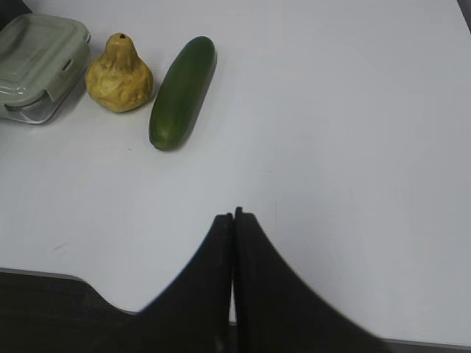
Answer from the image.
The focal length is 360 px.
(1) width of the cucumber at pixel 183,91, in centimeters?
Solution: That'd be about 5.3 cm.
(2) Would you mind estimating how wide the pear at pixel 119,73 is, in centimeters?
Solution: Looks like 7.1 cm.
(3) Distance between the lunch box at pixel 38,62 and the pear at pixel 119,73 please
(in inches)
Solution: Best guess: 3.6 in.
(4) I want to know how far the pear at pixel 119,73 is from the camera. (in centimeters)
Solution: 39.8 cm, roughly.
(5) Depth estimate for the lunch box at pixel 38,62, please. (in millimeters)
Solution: Approximately 402 mm.
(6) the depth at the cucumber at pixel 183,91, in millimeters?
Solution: 411 mm, roughly.
